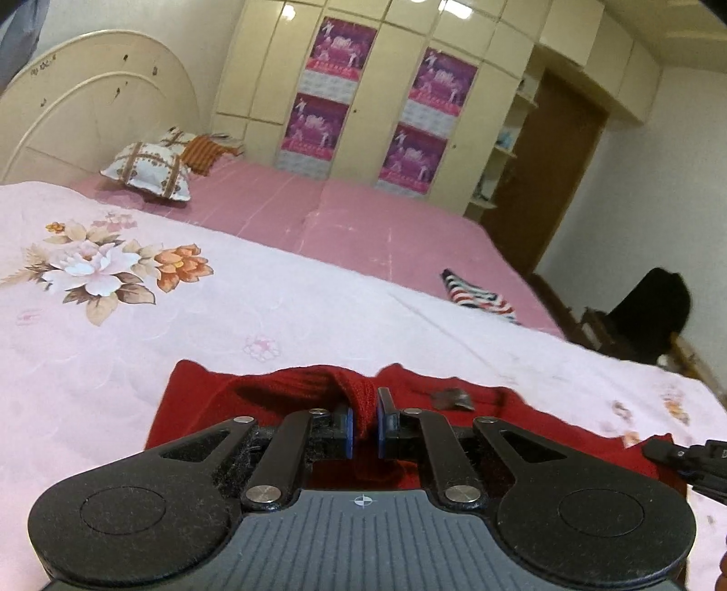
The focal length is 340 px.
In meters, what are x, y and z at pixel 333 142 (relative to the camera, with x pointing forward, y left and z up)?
(2.271, 0.223, 1.236)

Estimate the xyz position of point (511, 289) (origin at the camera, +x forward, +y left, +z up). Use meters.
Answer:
(1.176, -0.547, 0.079)

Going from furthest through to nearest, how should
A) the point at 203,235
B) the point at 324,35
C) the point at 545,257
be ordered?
the point at 545,257 > the point at 324,35 > the point at 203,235

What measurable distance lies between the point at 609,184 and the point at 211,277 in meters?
3.497

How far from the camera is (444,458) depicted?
0.075 metres

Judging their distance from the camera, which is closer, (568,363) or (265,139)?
(568,363)

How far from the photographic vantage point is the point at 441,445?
8.1cm

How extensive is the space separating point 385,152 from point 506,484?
2.564 m

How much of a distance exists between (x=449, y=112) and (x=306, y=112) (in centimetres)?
105.3

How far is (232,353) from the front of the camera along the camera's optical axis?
22.4 centimetres

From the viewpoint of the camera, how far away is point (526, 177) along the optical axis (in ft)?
9.237

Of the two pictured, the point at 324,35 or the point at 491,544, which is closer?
the point at 491,544

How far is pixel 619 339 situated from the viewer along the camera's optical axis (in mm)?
1814

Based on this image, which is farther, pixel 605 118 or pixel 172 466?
pixel 605 118

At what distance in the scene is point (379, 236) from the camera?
1.153 meters

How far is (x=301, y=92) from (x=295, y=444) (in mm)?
2568

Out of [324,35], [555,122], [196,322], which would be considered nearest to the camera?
[196,322]

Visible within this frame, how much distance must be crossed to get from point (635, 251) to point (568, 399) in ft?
9.066

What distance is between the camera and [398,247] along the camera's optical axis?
1124 millimetres

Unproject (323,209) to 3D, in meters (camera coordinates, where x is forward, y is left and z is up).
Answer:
(1.225, 0.151, 0.380)

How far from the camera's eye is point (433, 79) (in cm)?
199.3

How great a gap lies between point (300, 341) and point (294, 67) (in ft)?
8.098

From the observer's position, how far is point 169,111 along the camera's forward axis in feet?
4.741
